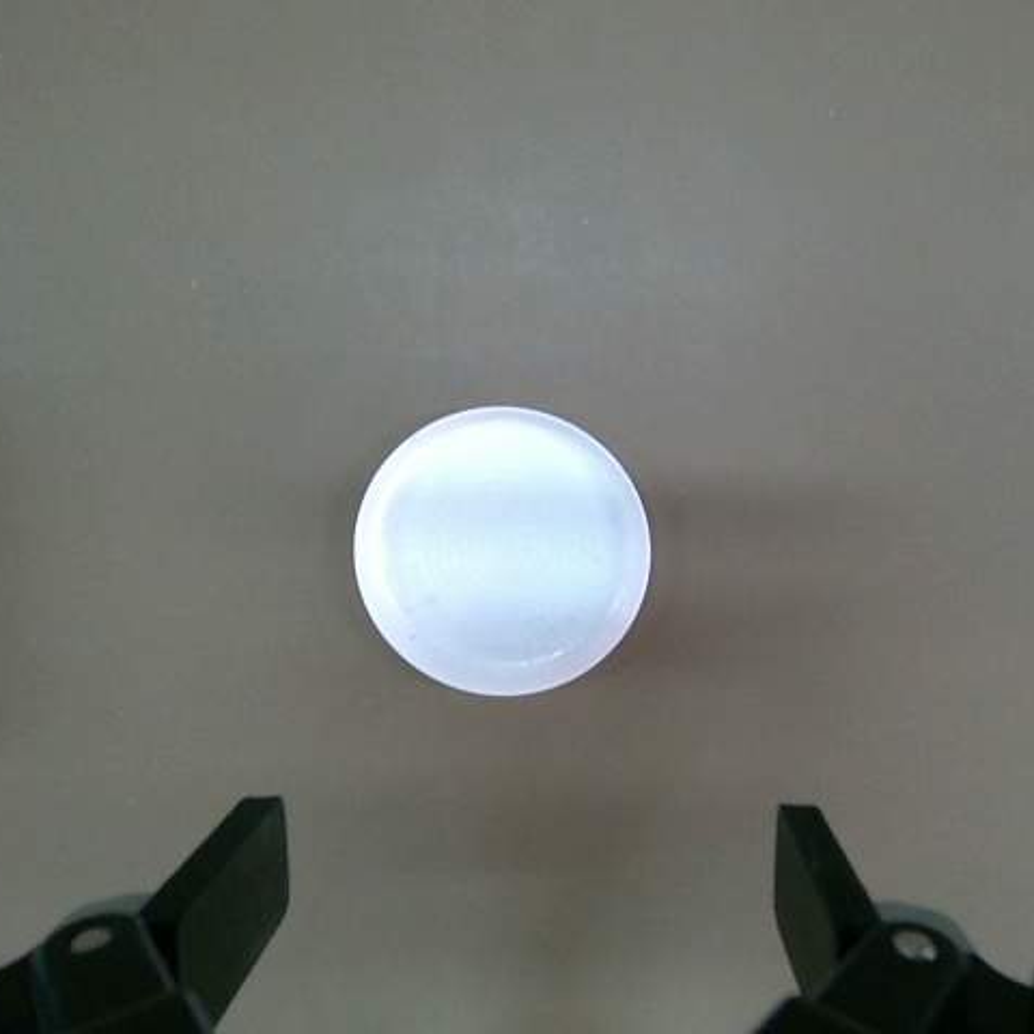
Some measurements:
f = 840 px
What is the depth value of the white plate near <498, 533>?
539mm

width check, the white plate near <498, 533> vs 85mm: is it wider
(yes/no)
yes

